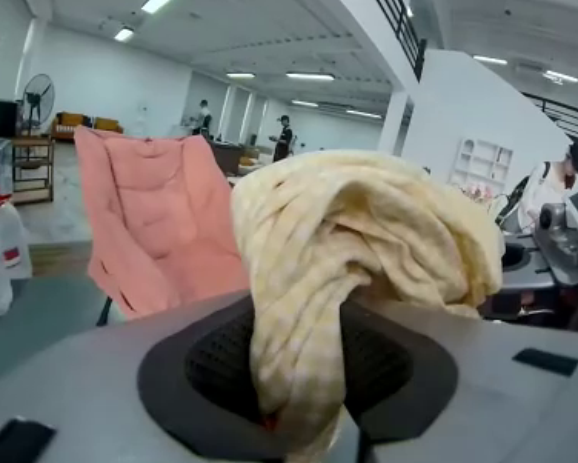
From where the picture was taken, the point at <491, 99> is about 3.13 m away.
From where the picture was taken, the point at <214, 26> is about 2.93 m away.
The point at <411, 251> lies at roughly 0.10 m from the camera.
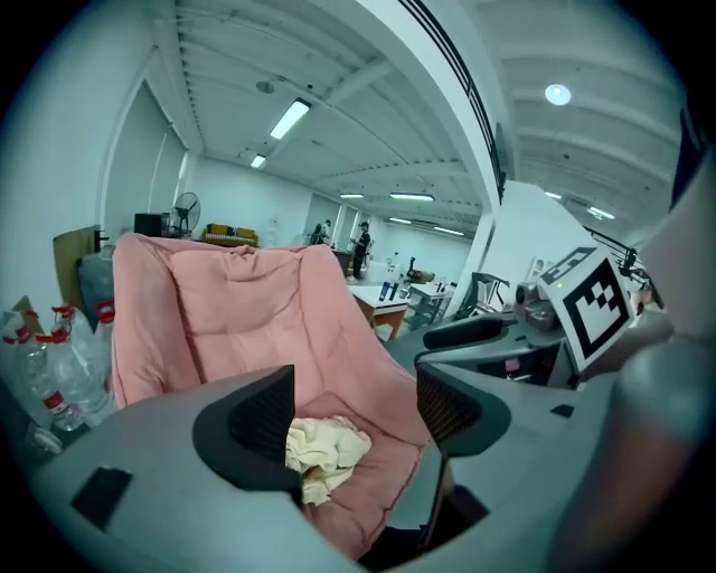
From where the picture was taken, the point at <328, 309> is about 0.57 m away.
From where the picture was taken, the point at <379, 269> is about 5.07 m away.
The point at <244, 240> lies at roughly 4.62 m from the camera.
